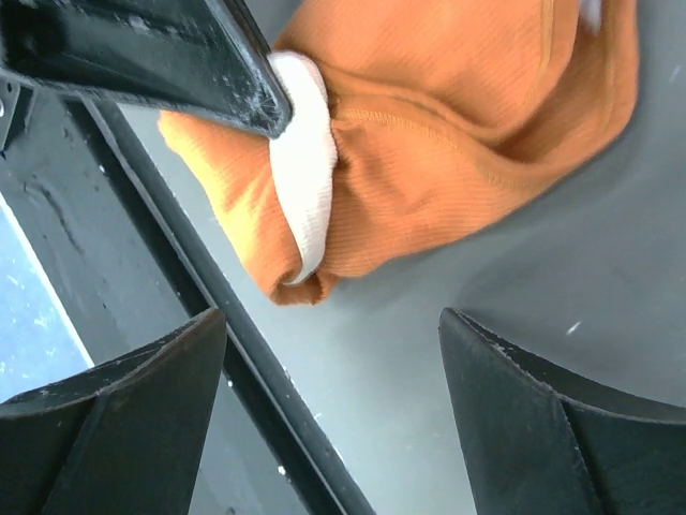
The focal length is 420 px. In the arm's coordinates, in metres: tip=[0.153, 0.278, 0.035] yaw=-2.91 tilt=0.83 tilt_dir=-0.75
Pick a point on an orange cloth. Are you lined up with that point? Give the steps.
Orange cloth: at (467, 102)
Spot straight below the gripper: (365, 300)
Offset right in the image ≈ 0.041 m
Offset up in the image ≈ 0.071 m
Image right, in the arm's axes = (cos(yaw), sin(yaw)) = (cos(-2.91), sin(-2.91)) = (-0.973, -0.230)
Image up, in the arm's axes = (-sin(yaw), cos(yaw)) = (0.230, -0.973)
Move = offset right * image right + offset up * image up = 0.041 * (-0.973, -0.230) + 0.071 * (0.230, -0.973) = (-0.024, -0.079) m
New position = tip + move = (0.153, 0.278) + (-0.024, -0.079) = (0.129, 0.199) m
Length of the move = sqrt((-0.024)^2 + (-0.079)^2) = 0.083 m
Lined up (within 0.02 m)? 0.083 >= 0.02, so no
